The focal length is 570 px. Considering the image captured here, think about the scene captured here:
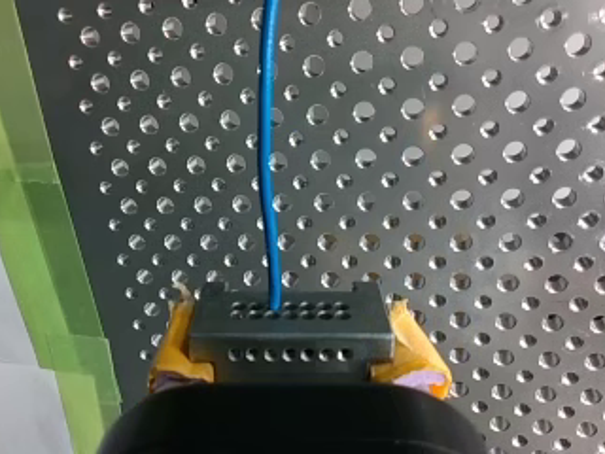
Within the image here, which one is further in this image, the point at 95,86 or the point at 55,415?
the point at 55,415

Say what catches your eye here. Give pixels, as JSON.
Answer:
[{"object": "blue cable", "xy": [265, 142]}]

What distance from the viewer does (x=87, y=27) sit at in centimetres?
25.2

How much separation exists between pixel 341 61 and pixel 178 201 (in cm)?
10.3

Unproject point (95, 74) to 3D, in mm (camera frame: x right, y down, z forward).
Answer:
(-95, -70, 260)

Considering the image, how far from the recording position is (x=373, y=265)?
26.9 cm

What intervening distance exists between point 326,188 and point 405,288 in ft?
0.201

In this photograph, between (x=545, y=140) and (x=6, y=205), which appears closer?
(x=545, y=140)

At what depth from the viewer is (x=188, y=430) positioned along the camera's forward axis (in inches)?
2.97

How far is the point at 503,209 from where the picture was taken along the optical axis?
0.811 feet

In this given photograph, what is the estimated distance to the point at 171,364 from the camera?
0.369ft

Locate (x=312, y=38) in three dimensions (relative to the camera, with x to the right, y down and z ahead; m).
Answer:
(0.004, -0.077, 0.235)

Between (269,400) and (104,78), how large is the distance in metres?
0.219

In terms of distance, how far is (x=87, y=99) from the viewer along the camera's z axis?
266 millimetres

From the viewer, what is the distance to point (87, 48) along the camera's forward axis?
256 millimetres

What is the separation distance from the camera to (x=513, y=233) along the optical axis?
0.251m

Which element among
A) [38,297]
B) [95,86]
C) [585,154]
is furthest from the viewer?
[38,297]

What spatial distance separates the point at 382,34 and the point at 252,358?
6.32 inches
